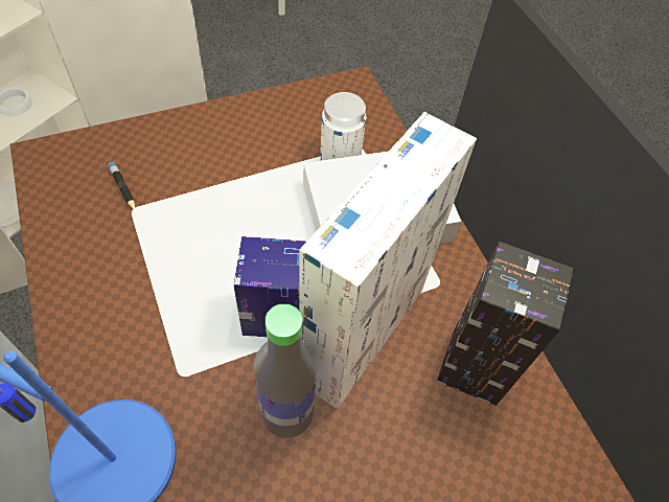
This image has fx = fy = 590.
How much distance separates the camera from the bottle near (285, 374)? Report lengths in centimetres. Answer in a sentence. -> The depth is 52.9 centimeters.
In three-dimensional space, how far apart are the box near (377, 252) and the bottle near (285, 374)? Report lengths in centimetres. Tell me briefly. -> Roughly 15.0 centimeters.
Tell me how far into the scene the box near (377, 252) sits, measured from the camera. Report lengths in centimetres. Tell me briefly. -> About 46.1 centimeters.
